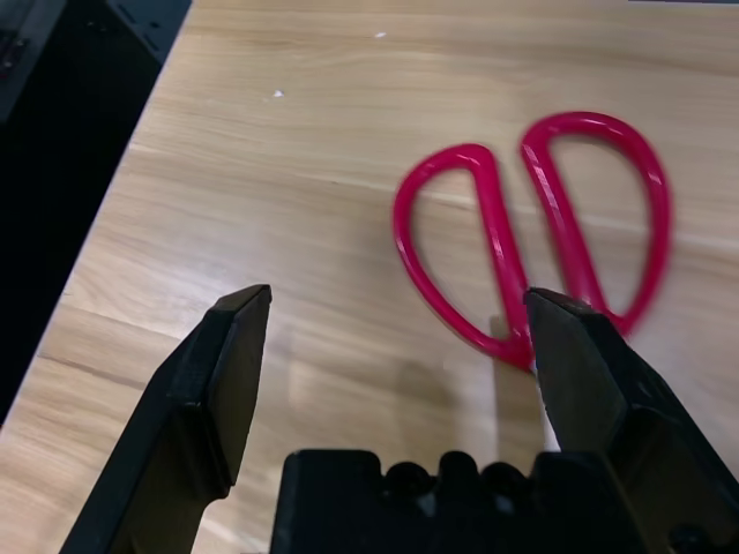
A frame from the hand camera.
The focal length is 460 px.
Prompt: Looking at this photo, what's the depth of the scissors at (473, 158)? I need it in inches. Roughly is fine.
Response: 7 inches

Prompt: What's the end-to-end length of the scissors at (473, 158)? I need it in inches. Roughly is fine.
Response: 3 inches

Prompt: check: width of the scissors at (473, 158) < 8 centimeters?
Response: yes

